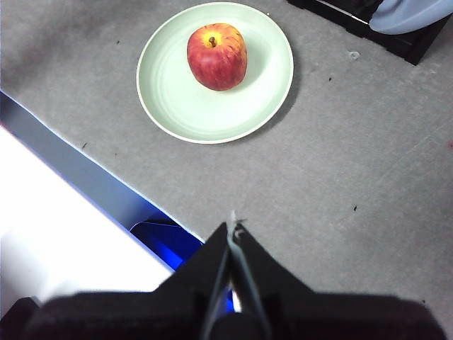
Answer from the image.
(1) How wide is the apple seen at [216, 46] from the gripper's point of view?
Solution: 69 millimeters
